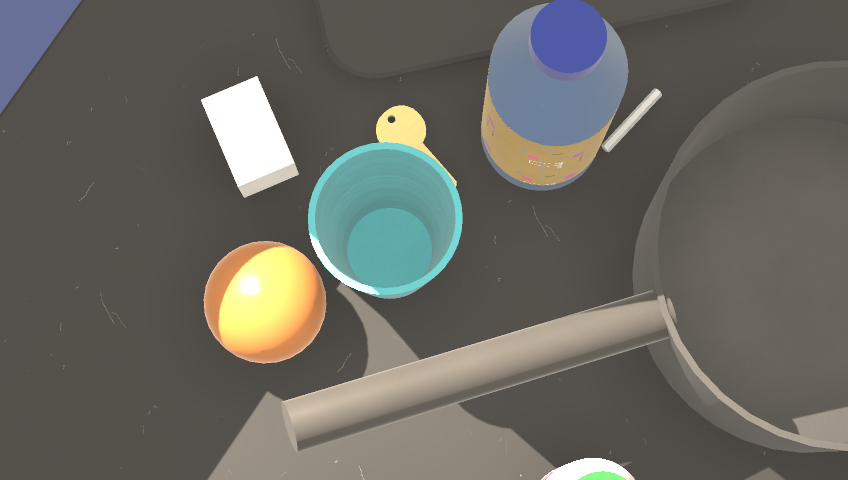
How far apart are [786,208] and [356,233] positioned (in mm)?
208

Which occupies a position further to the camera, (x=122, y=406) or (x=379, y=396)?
(x=122, y=406)

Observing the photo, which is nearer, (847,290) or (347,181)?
(347,181)

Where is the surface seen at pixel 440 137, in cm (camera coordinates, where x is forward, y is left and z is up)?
(89.8, -0.8, 5.0)

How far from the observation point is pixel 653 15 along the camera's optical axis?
0.897 meters

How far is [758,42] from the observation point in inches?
35.62

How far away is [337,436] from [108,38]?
0.855ft

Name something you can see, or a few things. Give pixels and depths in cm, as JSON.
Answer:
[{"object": "ball", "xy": [265, 302], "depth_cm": 82.9}]

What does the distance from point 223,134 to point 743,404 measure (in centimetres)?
27.7

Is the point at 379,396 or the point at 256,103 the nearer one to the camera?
the point at 379,396

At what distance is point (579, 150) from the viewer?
80.8 centimetres

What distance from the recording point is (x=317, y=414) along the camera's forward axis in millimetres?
755

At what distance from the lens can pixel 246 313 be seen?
83.0 centimetres

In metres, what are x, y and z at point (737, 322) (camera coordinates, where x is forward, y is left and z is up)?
(0.880, -0.150, -0.039)

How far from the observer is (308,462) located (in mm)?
874

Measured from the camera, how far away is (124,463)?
2.869 feet

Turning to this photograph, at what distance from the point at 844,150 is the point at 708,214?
7.4cm

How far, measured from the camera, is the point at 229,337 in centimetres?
83.8
